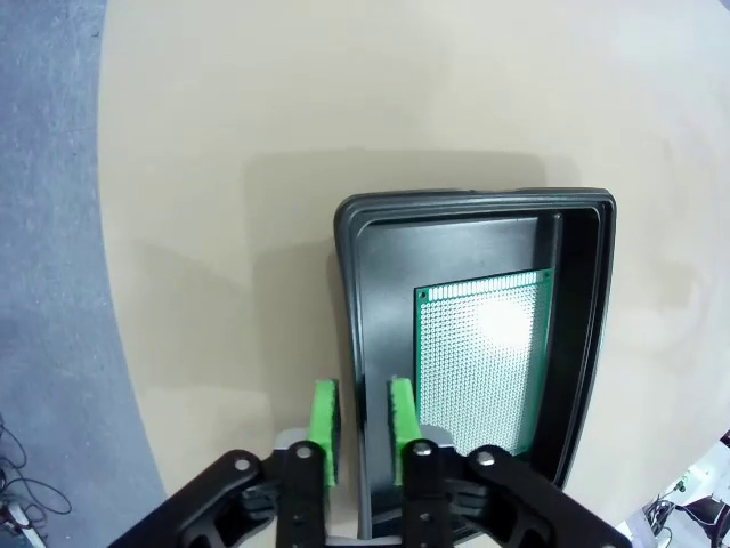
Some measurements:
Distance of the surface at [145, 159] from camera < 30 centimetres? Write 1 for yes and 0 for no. 1
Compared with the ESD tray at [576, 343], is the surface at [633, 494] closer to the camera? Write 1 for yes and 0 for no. 0
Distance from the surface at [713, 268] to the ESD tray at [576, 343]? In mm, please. 238 millimetres.
